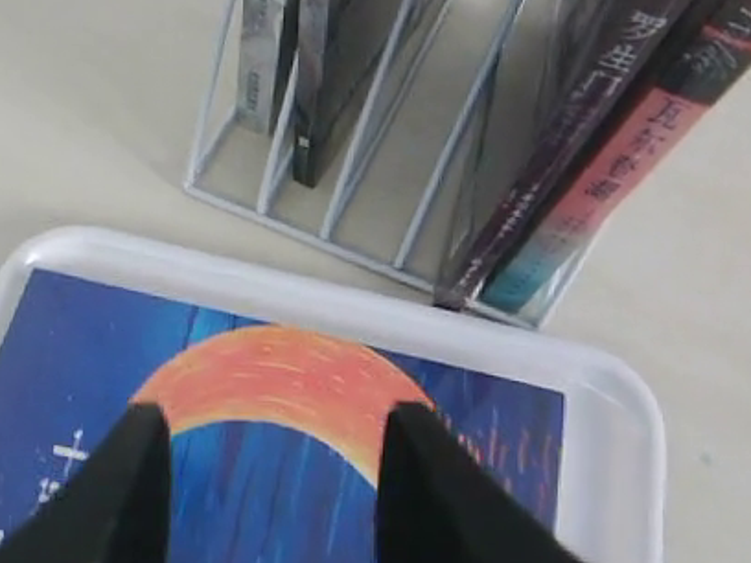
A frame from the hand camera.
Relative to where the hand is now, is the rack at (385, 201) left or right?
The rack at (385, 201)? right.

Please tell me the depth of the rack at (385, 201) as seen from the camera.
Estimated at 403 millimeters.

